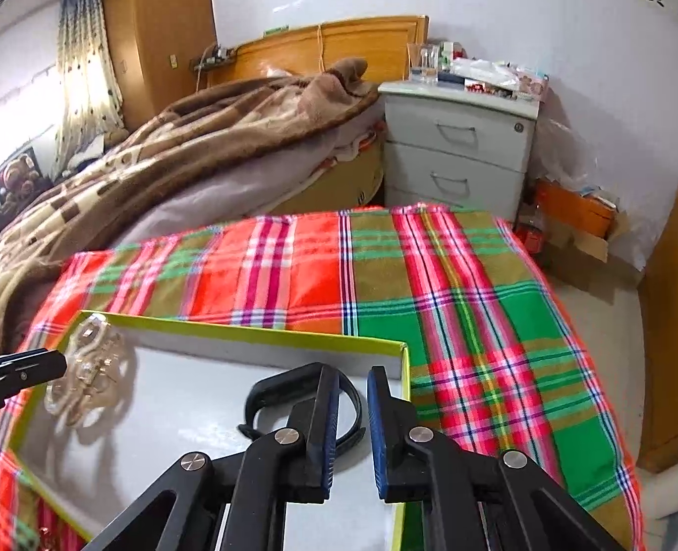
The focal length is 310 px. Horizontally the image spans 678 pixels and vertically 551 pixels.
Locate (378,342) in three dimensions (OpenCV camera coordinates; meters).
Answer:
(0.021, 0.035, 0.155)

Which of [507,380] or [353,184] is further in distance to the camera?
[353,184]

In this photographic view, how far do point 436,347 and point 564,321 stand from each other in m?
0.11

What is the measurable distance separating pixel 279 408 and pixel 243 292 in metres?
0.10

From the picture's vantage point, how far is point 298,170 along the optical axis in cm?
63.2

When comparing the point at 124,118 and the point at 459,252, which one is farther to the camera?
the point at 124,118

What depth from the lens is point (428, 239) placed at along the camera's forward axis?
0.878ft

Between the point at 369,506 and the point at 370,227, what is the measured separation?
229 millimetres

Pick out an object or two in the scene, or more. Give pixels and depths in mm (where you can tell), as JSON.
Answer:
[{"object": "wristband", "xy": [278, 393], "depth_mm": 155}, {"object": "clip", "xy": [87, 378]}]

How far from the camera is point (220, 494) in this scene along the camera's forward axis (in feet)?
0.19

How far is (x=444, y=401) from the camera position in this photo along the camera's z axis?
0.16m

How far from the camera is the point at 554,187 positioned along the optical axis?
0.73 m

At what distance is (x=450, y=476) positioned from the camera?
0.06m

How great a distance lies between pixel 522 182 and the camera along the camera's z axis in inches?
24.40

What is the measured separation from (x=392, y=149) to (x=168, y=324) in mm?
753

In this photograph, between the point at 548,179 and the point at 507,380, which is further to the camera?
the point at 548,179

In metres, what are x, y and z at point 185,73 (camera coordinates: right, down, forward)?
(-0.981, -1.308, 1.443)

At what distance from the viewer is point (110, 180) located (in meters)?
0.66
